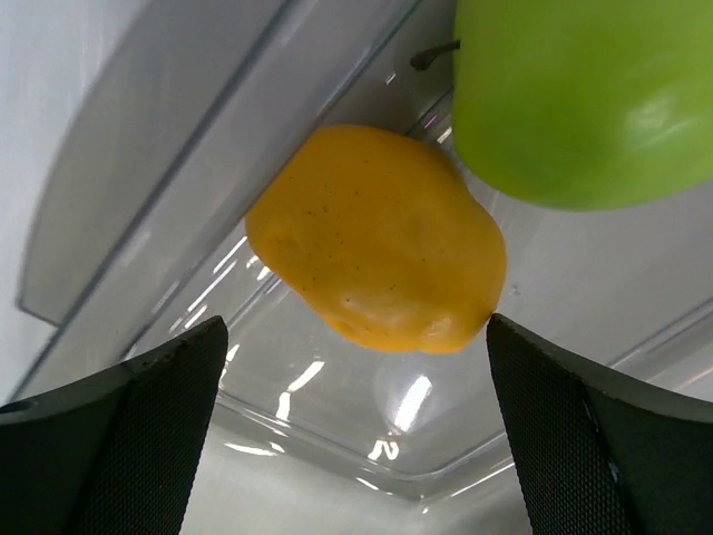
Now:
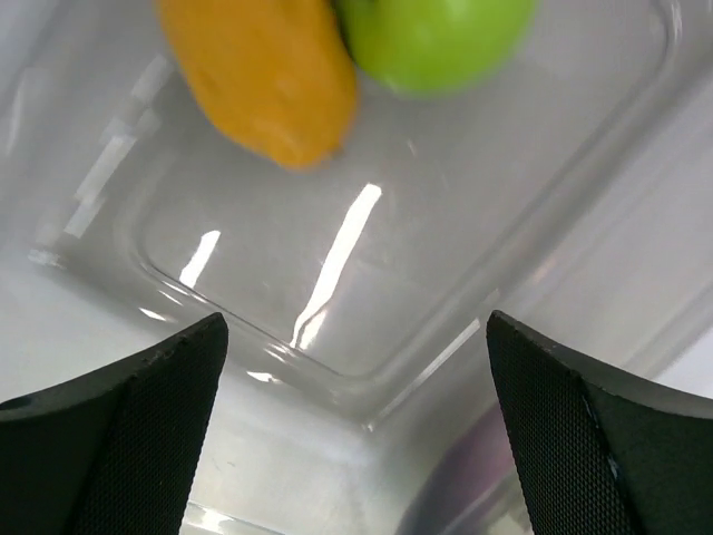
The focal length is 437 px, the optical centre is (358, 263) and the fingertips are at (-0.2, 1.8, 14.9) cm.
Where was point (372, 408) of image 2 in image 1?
[427, 493]
